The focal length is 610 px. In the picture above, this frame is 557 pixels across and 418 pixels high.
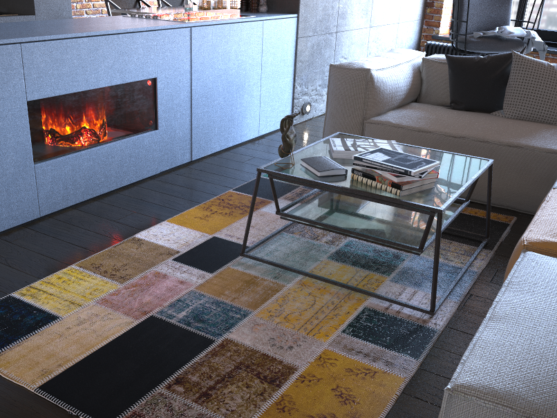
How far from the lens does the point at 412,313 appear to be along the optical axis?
7.41 feet

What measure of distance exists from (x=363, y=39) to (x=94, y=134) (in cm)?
335

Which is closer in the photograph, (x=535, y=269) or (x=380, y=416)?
(x=380, y=416)

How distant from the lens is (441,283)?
2494 mm

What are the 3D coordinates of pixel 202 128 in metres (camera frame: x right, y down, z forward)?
(-0.48, -0.51, 3.89)

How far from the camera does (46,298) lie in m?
2.21

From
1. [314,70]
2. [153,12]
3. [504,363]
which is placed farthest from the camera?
[153,12]

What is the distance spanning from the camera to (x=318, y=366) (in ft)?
6.29

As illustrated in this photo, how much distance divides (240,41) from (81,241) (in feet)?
6.32

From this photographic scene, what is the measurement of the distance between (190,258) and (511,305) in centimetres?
137

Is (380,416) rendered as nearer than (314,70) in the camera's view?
Yes

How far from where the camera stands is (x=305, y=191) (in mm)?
3448

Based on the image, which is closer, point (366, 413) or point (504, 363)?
point (504, 363)

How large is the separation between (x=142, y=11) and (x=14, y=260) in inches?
149

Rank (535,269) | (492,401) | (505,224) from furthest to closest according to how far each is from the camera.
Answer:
(505,224) > (535,269) > (492,401)

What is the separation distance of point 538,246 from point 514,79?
6.13 ft

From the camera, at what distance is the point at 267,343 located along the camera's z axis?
79.6 inches

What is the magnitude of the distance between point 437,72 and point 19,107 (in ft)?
8.51

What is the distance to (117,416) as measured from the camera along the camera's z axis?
1.65m

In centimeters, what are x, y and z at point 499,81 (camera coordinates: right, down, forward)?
(130, -75, 371)

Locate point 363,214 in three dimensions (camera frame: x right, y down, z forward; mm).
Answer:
(365, 25, 2649)

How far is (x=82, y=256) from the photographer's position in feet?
8.42

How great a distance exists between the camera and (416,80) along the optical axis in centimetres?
404
